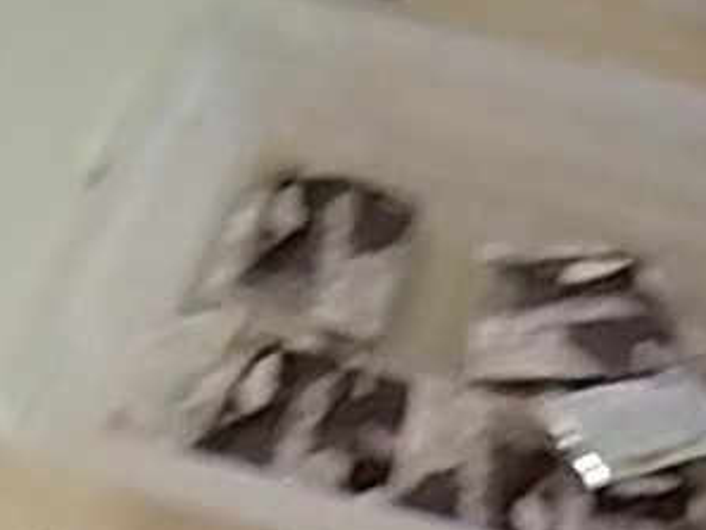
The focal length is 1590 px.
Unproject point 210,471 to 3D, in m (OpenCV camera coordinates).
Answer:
(-0.058, 0.084, 0.639)

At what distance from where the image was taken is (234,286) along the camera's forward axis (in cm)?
79.6

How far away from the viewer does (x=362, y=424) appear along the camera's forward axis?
2.381 feet

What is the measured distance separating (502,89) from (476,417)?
168 mm

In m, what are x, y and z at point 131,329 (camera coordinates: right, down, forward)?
(-0.108, 0.031, 0.773)

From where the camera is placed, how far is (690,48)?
0.944 m

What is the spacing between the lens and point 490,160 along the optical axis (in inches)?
31.97

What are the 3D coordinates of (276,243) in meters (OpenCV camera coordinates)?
(-0.039, -0.011, 0.812)

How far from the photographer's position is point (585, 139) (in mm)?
794

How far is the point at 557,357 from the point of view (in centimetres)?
76.5

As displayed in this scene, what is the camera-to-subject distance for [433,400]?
0.732 metres

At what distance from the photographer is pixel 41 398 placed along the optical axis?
64.6 cm

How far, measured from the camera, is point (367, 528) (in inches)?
24.68
